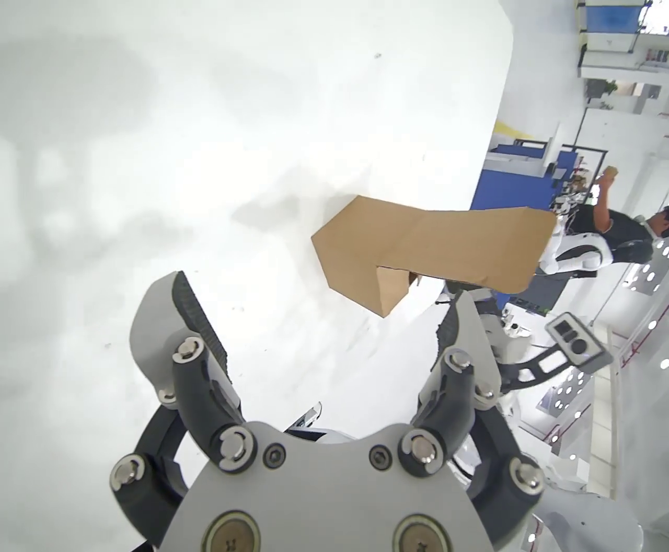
### How far from the camera would you say point <529, 45> is? Tell me briefly.
In this image, the depth of point <529, 45> is roughly 239.1 centimetres.

### How far from the camera would you say point <507, 383> is? Tell me briefly.
In this image, the depth of point <507, 383> is roughly 28.2 centimetres.

### How far from the camera would you say point <370, 27> is? Tell me briefly.
In this image, the depth of point <370, 27> is roughly 20.2 centimetres.

### How far from the camera would you say point <447, 85> is? Tell me briefly.
In this image, the depth of point <447, 85> is roughly 32.0 centimetres.

